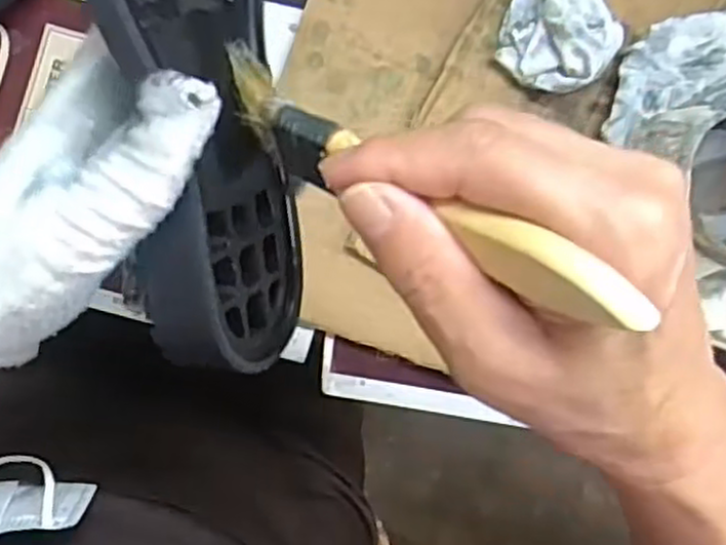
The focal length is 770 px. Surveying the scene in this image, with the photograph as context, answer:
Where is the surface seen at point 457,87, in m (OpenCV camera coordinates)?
(0.047, -0.092, 0.393)

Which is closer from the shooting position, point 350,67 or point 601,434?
point 601,434

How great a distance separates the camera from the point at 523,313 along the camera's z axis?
7.54 inches

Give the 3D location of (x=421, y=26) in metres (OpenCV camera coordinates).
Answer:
(0.029, -0.125, 0.400)

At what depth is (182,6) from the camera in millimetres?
228

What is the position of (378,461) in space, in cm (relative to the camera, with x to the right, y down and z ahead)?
(2.3, 29.1, 118.2)

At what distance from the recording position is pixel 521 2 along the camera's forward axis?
0.39 meters

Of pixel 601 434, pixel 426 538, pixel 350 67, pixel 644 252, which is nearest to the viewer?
pixel 644 252

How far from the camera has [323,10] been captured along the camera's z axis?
0.39 metres

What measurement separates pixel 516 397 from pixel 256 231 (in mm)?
100

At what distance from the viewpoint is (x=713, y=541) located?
0.735 feet

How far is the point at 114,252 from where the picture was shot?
20.9 centimetres

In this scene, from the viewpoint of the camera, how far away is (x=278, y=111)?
231mm

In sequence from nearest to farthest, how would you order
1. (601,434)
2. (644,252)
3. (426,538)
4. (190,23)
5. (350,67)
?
(644,252) → (601,434) → (190,23) → (350,67) → (426,538)

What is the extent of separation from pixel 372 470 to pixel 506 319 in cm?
103.6

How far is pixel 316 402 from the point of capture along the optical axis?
19.35 inches

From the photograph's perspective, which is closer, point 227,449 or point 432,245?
point 432,245

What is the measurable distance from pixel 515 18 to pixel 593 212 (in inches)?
9.68

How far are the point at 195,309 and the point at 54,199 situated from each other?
49 mm

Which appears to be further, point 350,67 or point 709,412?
point 350,67

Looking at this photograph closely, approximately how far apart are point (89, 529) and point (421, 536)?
3.157 feet

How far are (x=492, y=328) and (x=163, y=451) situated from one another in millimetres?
257

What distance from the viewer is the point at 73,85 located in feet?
0.73
